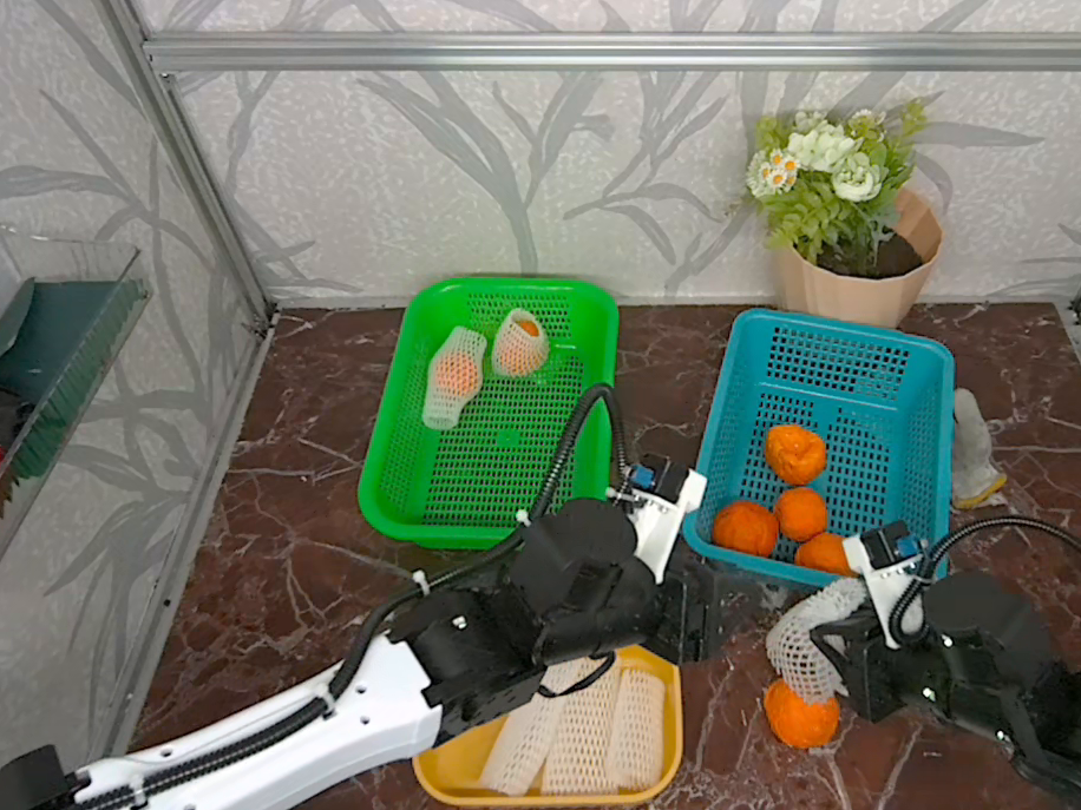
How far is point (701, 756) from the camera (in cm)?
84.3
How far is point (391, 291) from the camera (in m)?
1.26
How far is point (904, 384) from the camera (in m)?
1.08
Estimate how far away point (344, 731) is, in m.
0.48
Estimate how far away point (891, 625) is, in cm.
66.3
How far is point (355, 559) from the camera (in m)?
0.98
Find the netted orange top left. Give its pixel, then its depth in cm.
(457, 364), 106.9 cm
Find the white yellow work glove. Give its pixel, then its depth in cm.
(980, 478), 104.0 cm
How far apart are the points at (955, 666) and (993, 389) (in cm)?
62.6
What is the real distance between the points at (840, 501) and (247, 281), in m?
0.84
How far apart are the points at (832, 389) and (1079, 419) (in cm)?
32.0
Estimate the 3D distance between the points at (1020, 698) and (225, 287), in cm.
108.1
